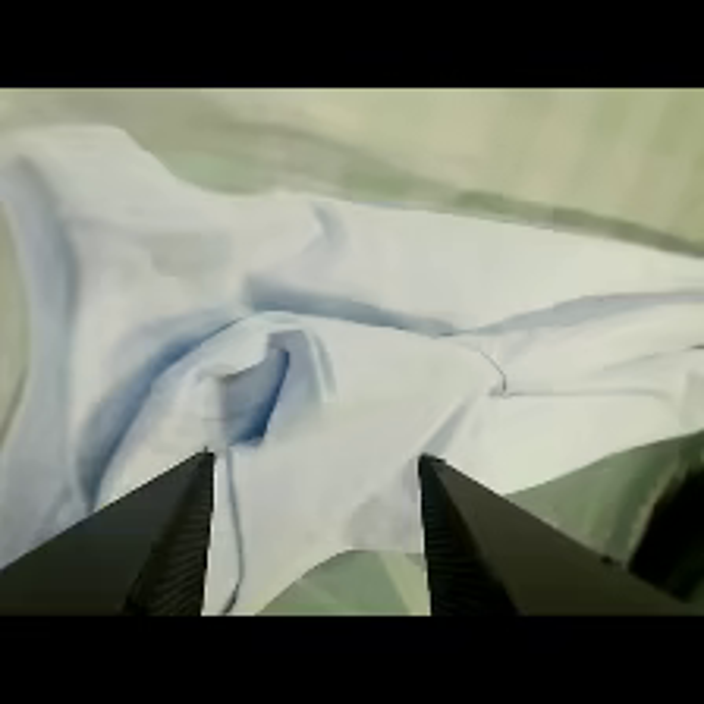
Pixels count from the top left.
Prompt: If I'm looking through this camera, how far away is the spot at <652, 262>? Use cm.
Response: ~48.3 cm

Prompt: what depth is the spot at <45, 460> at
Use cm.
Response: ~23.9 cm

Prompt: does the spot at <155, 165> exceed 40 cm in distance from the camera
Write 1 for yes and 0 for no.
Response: 0

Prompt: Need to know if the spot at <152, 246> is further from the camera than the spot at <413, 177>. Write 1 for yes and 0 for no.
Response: 0

